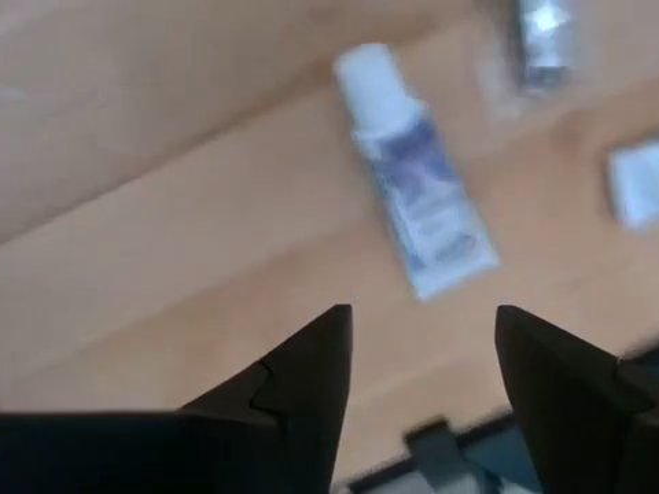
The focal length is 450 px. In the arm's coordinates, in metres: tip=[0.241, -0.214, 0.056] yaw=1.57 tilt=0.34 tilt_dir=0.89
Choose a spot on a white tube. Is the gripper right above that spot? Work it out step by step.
White tube: at (413, 194)
Going straight down, the gripper lands at: (366, 210)
Offset right in the picture ~ 0.015 m
Offset up in the picture ~ 0.010 m
Picture right, in the arm's axes = (cos(yaw), sin(yaw)) = (cos(1.57), sin(1.57)) = (0.001, 1.000)
Picture up, in the arm's axes = (-sin(yaw), cos(yaw)) = (-1.000, 0.001)
Move = offset right * picture right + offset up * picture up = 0.015 * (0.001, 1.000) + 0.010 * (-1.000, 0.001) = (-0.010, 0.015) m
New position = tip + move = (0.241, -0.214) + (-0.010, 0.015) = (0.231, -0.199) m
Length of the move = sqrt((-0.010)**2 + 0.015**2) = 0.018 m
Lined up (within 0.02 m)? 0.018 < 0.02, so yes
